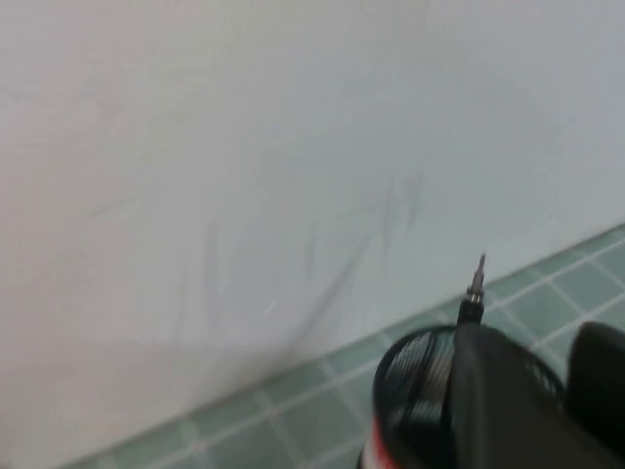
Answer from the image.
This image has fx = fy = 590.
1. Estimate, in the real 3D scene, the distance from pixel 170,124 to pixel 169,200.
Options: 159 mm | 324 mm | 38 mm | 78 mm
38 mm
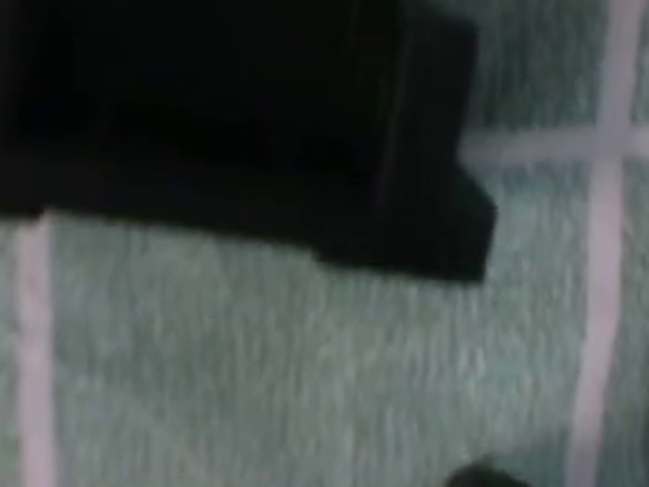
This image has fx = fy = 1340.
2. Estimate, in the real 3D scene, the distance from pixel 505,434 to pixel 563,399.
6 mm.
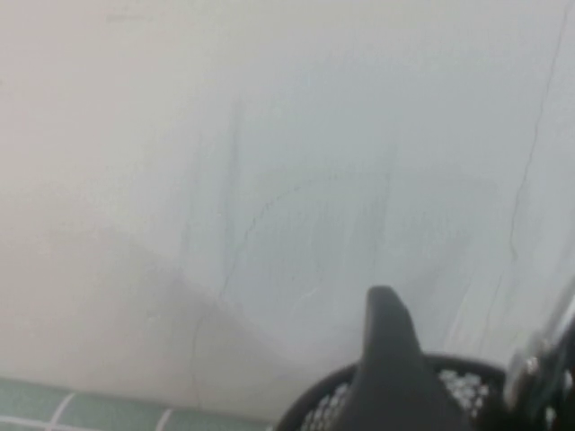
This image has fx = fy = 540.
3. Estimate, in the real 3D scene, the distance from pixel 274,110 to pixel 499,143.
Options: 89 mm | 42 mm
89 mm
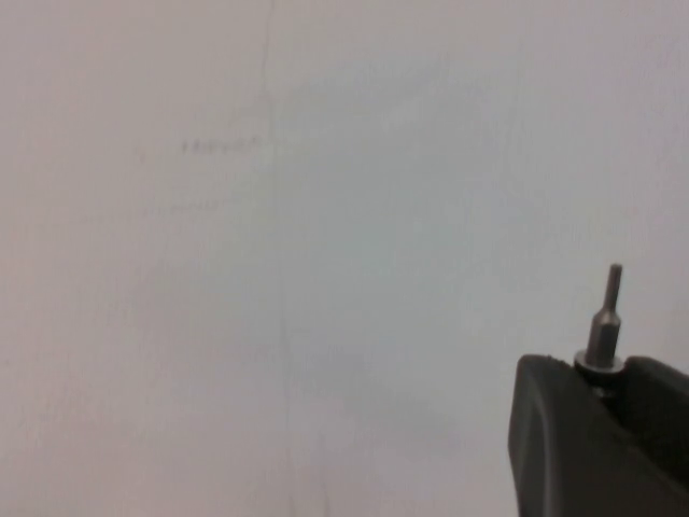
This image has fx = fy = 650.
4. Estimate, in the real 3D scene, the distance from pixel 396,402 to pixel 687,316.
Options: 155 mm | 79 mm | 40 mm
155 mm
